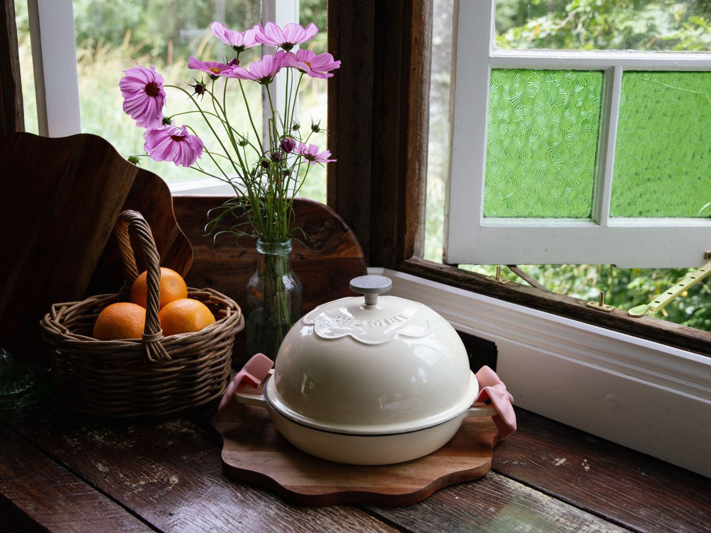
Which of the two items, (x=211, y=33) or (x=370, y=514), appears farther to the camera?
(x=211, y=33)

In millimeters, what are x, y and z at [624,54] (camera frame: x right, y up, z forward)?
(439, 345, 1069)

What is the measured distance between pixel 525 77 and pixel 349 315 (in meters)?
0.53

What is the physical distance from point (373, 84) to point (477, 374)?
0.59 metres

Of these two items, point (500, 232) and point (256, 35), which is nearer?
point (256, 35)

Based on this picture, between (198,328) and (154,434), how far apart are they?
7.1 inches

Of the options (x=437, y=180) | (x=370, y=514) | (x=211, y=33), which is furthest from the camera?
(x=437, y=180)

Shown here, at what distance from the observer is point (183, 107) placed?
252 cm

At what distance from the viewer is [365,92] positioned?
125cm

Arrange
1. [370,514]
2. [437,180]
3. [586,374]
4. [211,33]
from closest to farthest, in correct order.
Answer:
[370,514] → [586,374] → [211,33] → [437,180]

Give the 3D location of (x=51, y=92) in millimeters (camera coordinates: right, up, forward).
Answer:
(-572, 327, 1232)

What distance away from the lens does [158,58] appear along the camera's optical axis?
2484 millimetres

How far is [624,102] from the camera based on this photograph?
3.56ft

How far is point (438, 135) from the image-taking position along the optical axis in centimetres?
351

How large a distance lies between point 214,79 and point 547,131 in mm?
571

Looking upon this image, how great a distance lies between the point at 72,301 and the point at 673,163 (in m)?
1.04

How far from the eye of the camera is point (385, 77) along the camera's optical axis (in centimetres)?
124

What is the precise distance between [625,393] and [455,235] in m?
0.39

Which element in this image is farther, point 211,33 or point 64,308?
point 211,33

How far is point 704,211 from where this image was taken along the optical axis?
111 centimetres

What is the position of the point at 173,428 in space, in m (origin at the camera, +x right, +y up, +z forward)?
(-0.29, -0.26, 1.04)

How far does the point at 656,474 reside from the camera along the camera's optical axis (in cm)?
96

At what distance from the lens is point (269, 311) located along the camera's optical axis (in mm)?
1118
